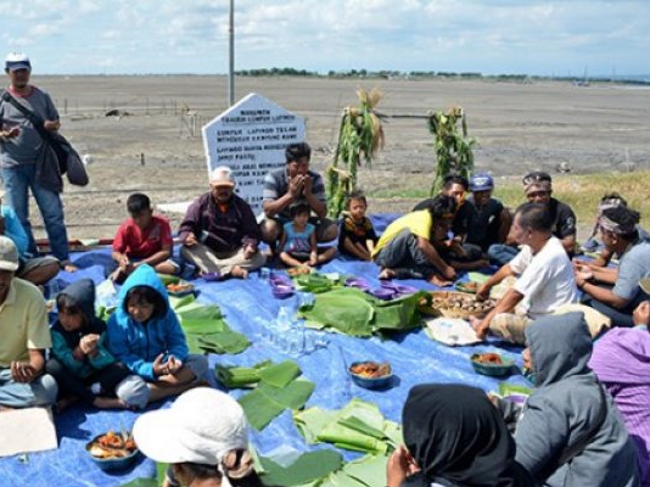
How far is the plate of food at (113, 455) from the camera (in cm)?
431.6
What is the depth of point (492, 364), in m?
5.512
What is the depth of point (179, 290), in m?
7.289
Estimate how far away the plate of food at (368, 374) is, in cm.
534.8
